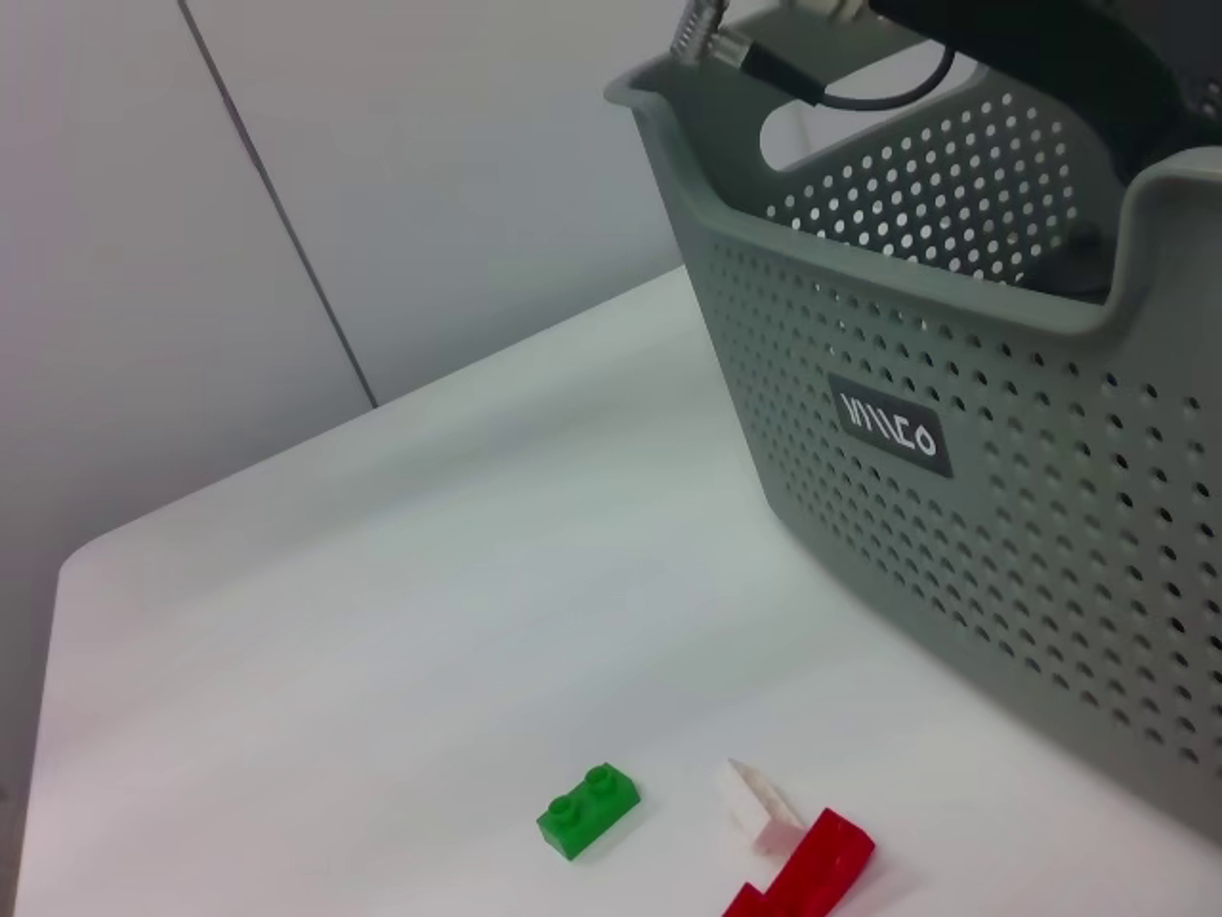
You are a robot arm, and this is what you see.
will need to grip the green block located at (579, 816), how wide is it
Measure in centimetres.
1.6 centimetres.
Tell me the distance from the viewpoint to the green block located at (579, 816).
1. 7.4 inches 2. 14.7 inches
2
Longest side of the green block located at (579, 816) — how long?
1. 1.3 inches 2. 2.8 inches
1
